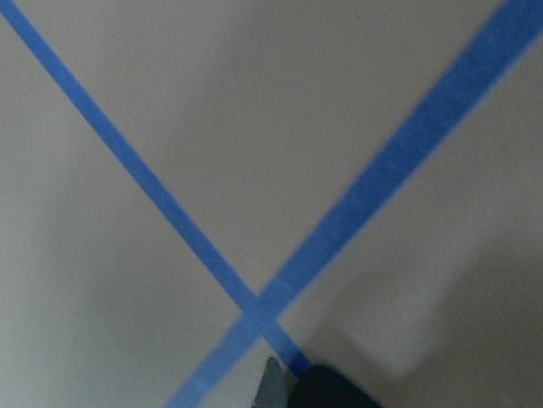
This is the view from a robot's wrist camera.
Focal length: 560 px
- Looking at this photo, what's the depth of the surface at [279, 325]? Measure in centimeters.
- 16.1 cm.
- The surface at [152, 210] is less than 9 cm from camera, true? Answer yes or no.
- No.
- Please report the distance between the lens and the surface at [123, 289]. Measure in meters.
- 0.195 m.
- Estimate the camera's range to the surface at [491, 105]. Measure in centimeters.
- 11.6 cm.
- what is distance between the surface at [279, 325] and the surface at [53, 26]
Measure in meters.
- 0.128 m.
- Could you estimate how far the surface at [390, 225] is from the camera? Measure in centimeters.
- 13.6 cm.
